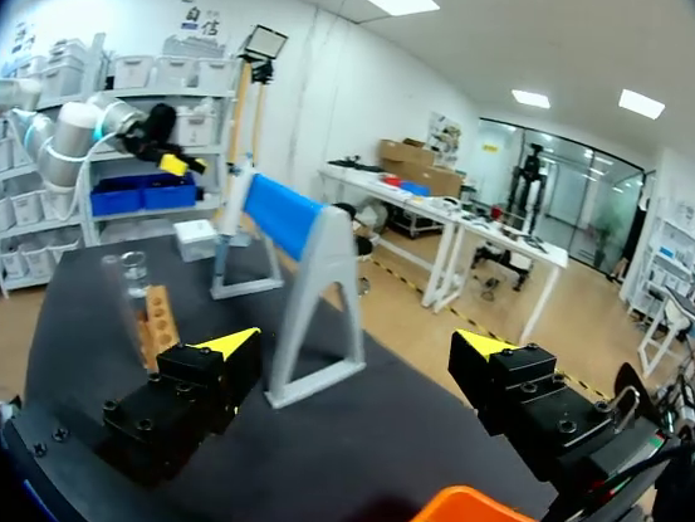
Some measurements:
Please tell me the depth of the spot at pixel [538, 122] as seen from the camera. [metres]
around 3.8 meters

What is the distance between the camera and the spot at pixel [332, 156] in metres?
around 2.9 meters

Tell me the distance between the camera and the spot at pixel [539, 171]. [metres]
around 2.2 meters

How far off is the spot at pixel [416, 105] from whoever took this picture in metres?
around 3.4 meters

